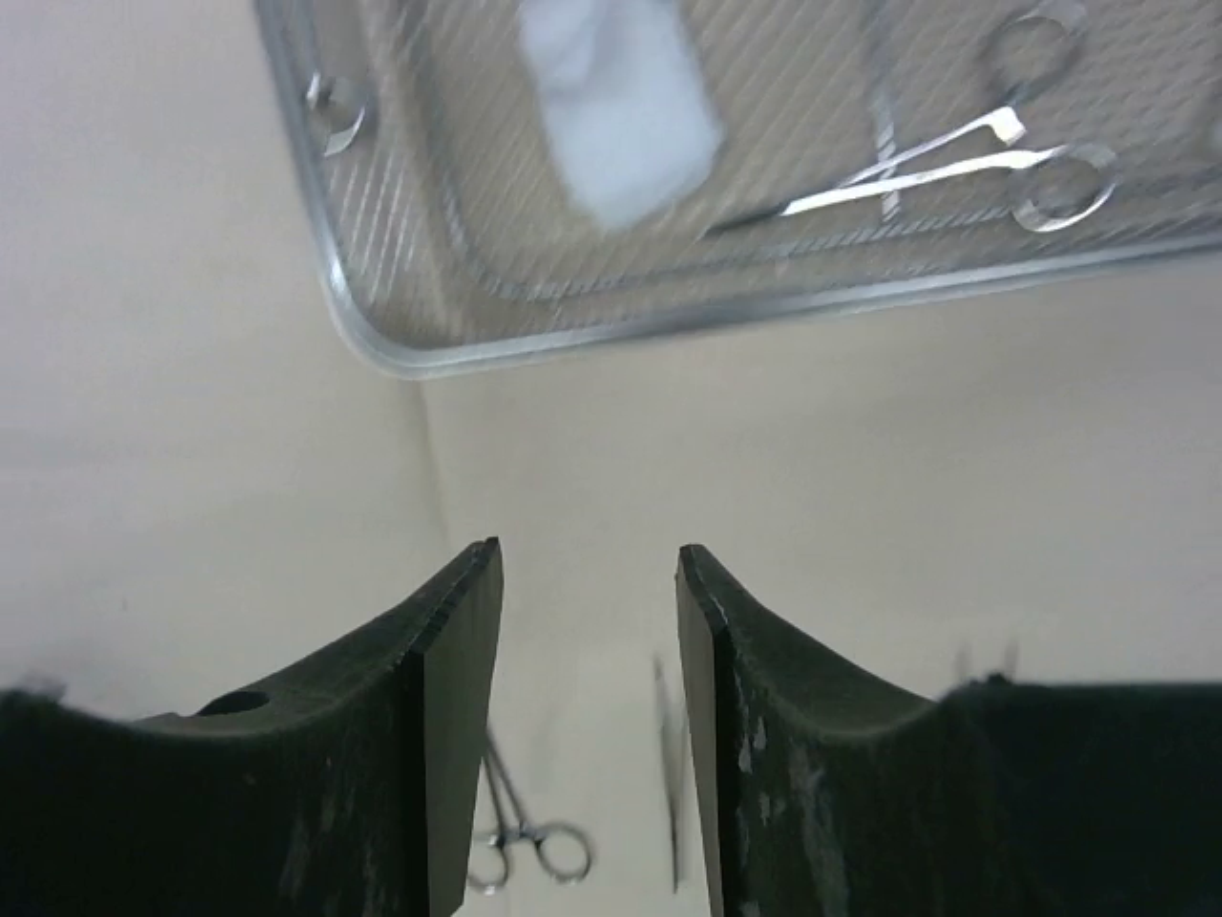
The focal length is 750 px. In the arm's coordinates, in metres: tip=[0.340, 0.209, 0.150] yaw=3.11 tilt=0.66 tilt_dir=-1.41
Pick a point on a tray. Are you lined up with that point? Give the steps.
Tray: pixel (461, 258)
Spot straight below the gripper: (656, 437)
Offset right in the image ≈ -0.070 m
Offset up in the image ≈ 0.065 m
Image right, in the arm's axes = (cos(yaw), sin(yaw)) = (cos(3.11), sin(3.11)) = (-1.000, 0.032)
Image up, in the arm's axes = (-sin(yaw), cos(yaw)) = (-0.032, -1.000)
Move = offset right × image right + offset up × image up = -0.070 × (-1.000, 0.032) + 0.065 × (-0.032, -1.000) = (0.068, -0.067) m
Goal = tip + move = (0.340, 0.209) + (0.068, -0.067) = (0.408, 0.142) m
Distance to move = √(0.068² + (-0.067)²) = 0.095 m
Lined up (within 0.02 m)? 0.095 ≥ 0.02, so no
